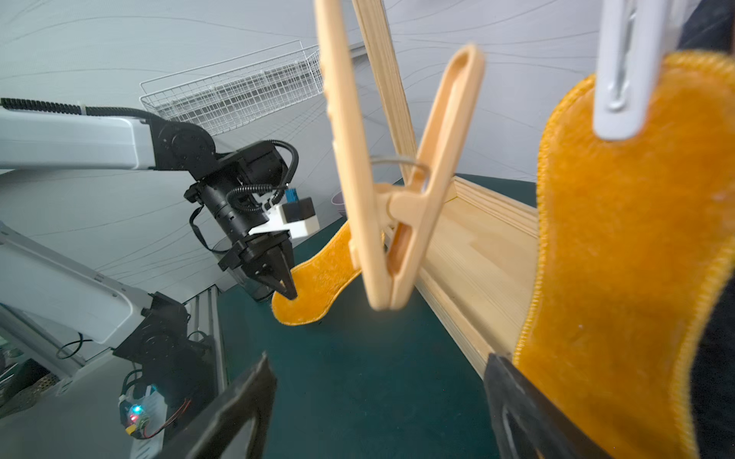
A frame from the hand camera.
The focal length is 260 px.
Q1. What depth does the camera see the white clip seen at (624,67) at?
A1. The camera is 7.8 centimeters from the white clip seen at (624,67).

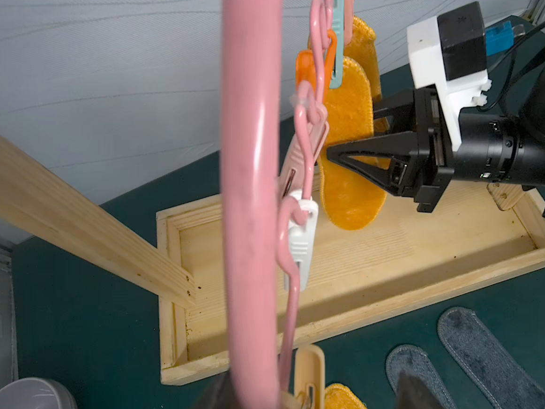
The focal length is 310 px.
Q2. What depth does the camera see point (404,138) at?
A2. The camera is 23.1 centimeters from point (404,138).

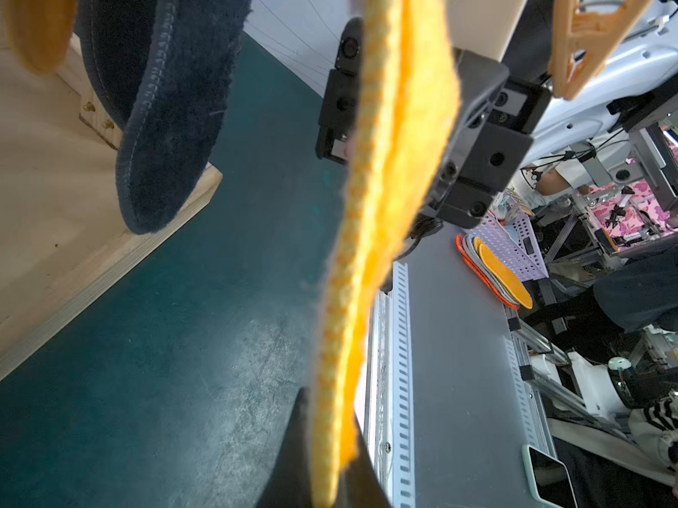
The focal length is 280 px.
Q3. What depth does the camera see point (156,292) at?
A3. The camera is 26.0 centimeters from point (156,292).

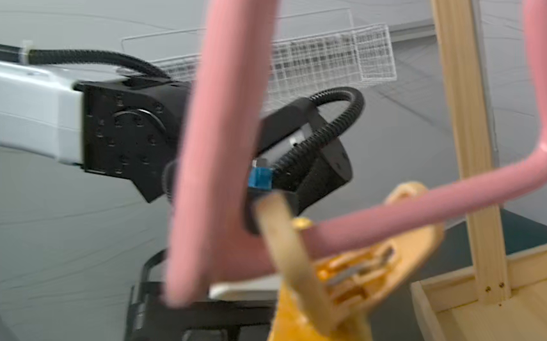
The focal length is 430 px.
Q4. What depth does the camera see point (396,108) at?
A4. The camera is 82.5 centimeters from point (396,108).

